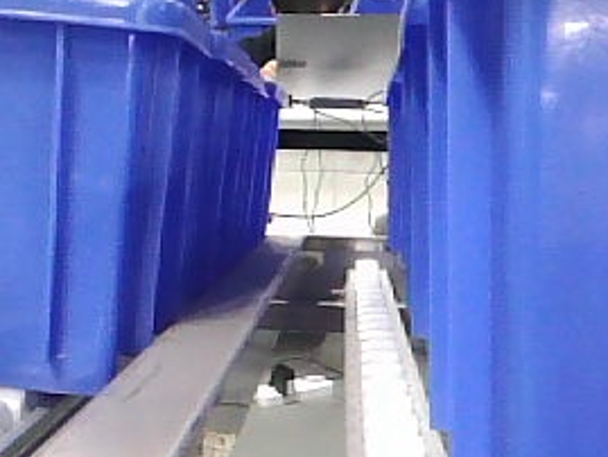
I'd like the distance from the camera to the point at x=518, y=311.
23.7 cm.
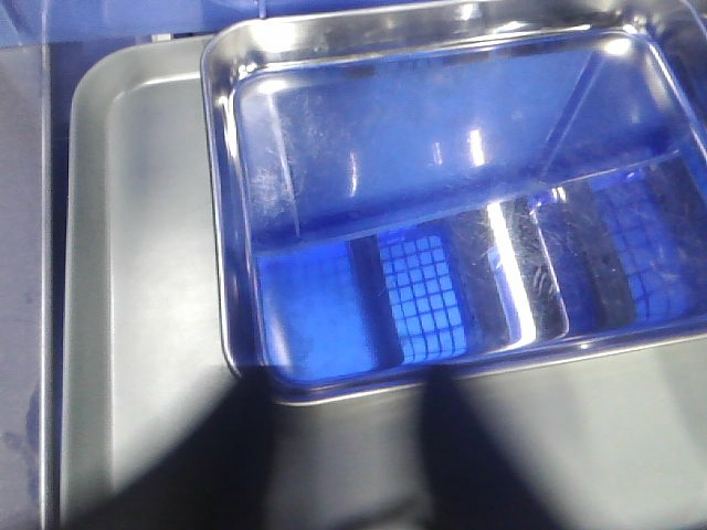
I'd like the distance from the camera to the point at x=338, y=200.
26.0 cm.
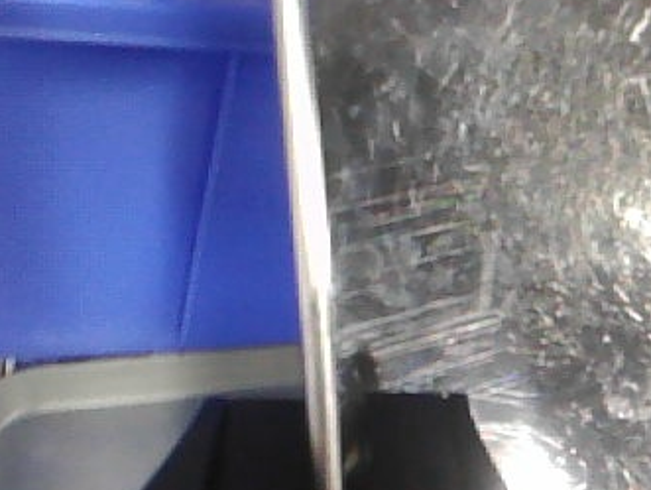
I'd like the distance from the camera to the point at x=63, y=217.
34.8 cm.
